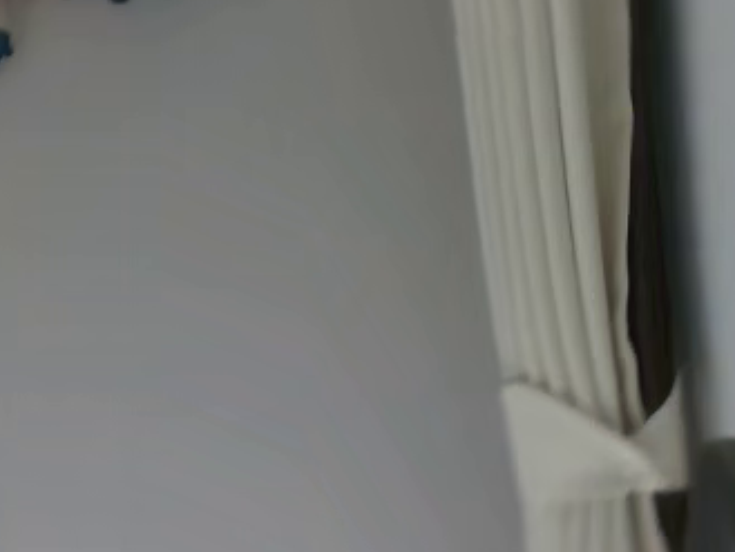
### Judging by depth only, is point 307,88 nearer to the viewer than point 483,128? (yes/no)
no

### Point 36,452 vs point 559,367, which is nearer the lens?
point 559,367

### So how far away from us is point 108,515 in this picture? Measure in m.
about 1.47 m

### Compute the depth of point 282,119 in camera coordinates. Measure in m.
about 1.41 m

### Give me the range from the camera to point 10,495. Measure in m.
about 1.48 m

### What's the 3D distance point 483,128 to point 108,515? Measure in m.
about 0.60 m

